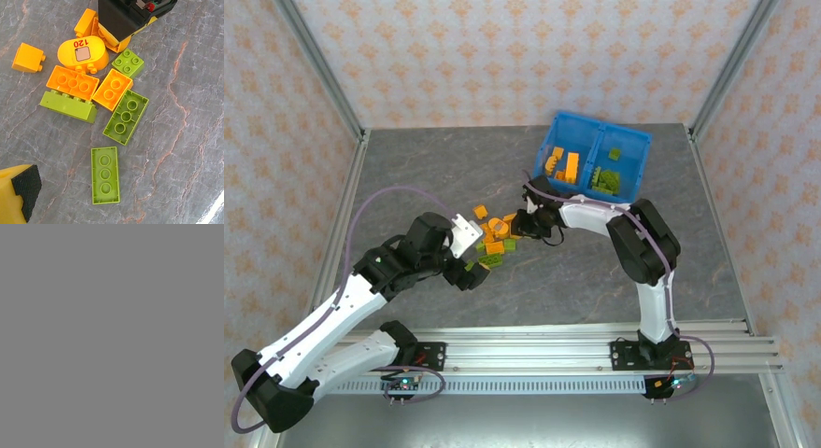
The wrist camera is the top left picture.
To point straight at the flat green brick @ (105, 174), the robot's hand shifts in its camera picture down.
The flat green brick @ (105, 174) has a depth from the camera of 250mm.
